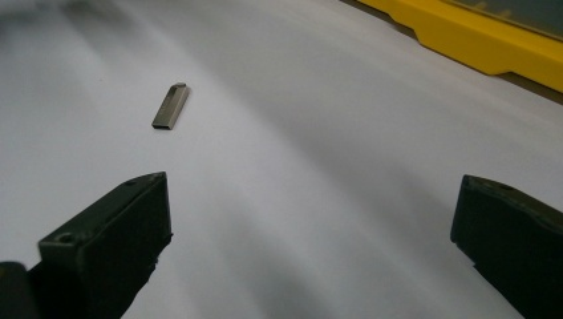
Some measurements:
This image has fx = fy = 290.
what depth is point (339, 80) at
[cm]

The depth is 18.6 cm.

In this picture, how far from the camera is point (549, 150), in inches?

Close to 5.6 in.

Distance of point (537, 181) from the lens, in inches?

About 5.3 in from the camera.

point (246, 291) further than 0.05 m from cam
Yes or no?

Yes.

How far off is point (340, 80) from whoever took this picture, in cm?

18.6 cm.

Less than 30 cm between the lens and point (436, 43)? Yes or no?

Yes.

